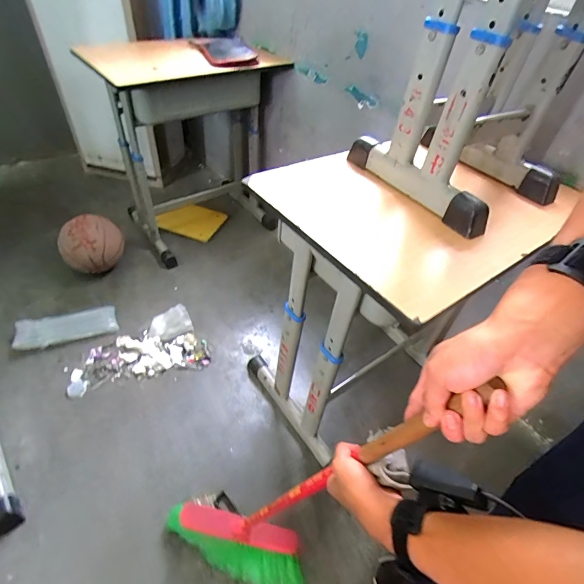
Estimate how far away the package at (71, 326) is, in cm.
130.1
